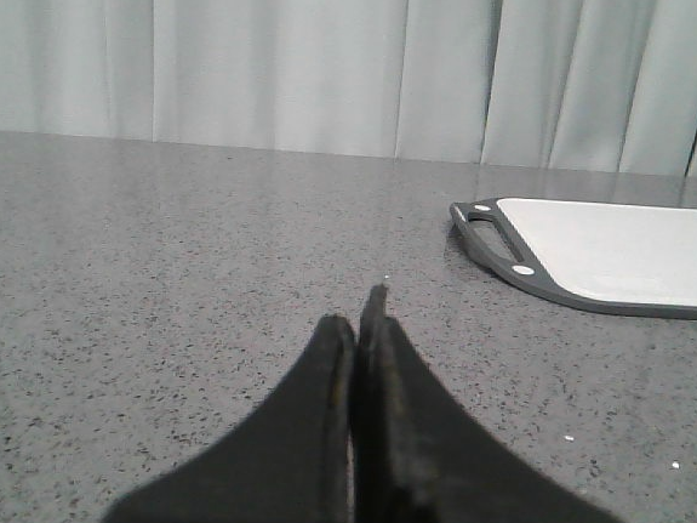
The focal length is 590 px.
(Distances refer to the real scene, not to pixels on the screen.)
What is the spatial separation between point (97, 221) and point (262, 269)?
0.17 meters

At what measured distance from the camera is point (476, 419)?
0.918 ft

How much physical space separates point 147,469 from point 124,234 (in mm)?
267

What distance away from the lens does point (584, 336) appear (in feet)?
1.18

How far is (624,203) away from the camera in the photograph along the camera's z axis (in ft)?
2.12

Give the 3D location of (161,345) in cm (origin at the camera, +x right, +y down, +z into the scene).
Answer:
(-9.9, 4.4, 32.3)

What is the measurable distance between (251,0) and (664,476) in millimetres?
649

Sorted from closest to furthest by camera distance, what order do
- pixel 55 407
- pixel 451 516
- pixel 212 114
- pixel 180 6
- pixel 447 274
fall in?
pixel 451 516, pixel 55 407, pixel 447 274, pixel 180 6, pixel 212 114

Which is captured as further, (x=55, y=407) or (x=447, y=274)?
(x=447, y=274)

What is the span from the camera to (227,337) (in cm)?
33.3

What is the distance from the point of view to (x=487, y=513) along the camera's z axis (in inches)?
2.27

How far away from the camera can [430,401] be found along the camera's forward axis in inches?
3.41

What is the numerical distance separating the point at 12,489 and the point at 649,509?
23.8 centimetres

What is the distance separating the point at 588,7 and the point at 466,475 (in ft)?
2.51

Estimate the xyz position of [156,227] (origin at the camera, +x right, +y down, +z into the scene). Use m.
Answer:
(-0.155, -0.028, 0.486)

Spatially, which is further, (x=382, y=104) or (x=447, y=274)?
(x=382, y=104)

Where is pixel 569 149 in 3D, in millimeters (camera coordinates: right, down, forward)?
(294, -148, 778)

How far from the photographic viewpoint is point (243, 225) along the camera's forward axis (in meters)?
0.50

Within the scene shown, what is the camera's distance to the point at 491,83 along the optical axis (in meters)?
0.74

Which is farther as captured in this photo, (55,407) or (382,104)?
(382,104)

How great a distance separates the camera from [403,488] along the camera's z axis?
6.6 cm

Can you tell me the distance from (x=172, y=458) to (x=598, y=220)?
1.478 ft

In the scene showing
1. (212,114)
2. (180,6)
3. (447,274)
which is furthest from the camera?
(212,114)
